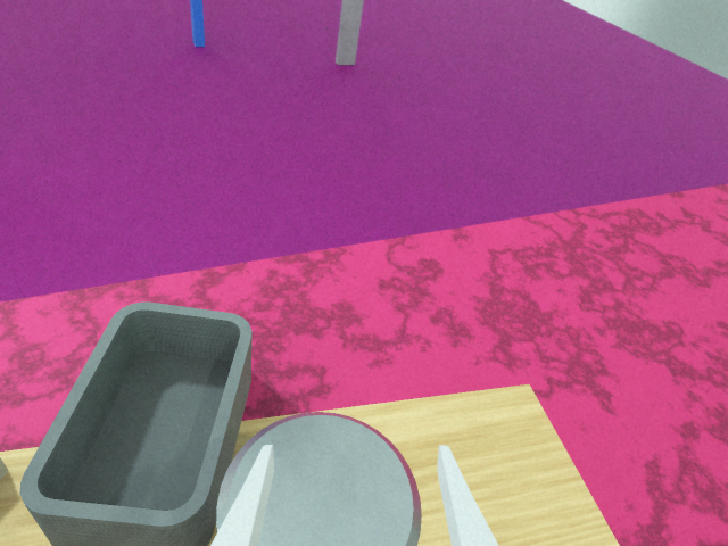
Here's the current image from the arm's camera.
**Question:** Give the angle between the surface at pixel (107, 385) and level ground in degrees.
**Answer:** 90°

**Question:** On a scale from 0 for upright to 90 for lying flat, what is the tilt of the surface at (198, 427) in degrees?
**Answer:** 90°

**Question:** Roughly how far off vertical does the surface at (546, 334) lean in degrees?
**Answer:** 90°

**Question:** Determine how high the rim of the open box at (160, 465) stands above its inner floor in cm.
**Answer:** 4 centimetres

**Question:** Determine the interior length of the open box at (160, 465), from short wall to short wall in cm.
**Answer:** 12 centimetres

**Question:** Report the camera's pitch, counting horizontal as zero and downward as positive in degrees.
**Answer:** 41°

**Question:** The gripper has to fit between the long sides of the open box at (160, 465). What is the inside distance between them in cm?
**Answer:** 7 centimetres

